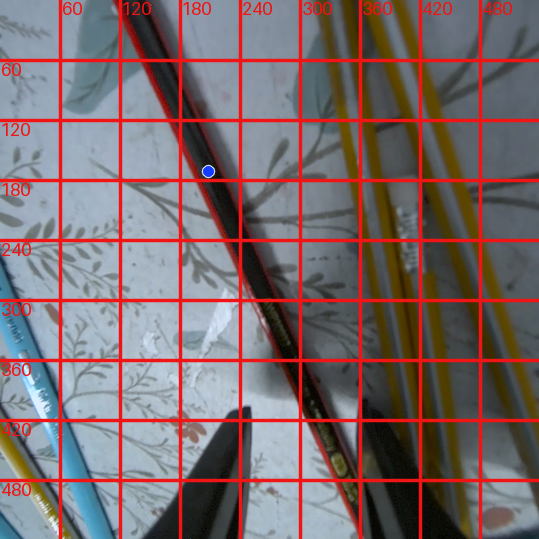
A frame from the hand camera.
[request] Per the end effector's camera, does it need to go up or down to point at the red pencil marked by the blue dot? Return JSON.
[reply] {"value": "up"}
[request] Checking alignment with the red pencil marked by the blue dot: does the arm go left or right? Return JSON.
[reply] {"value": "left"}
